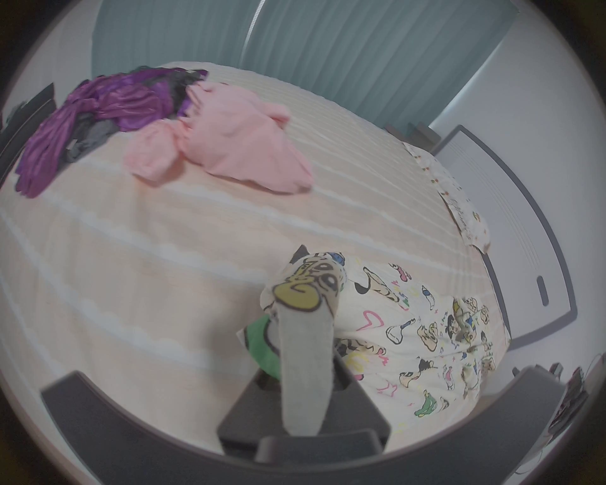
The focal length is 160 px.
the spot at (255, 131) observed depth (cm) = 16.0
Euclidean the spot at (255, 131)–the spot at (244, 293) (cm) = 17.2
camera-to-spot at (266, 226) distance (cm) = 17.5
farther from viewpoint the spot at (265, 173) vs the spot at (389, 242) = spot at (389, 242)
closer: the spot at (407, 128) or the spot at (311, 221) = spot at (311, 221)
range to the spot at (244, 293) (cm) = 13.3
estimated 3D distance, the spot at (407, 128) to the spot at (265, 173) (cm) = 180.2
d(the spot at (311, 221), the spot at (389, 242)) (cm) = 14.4
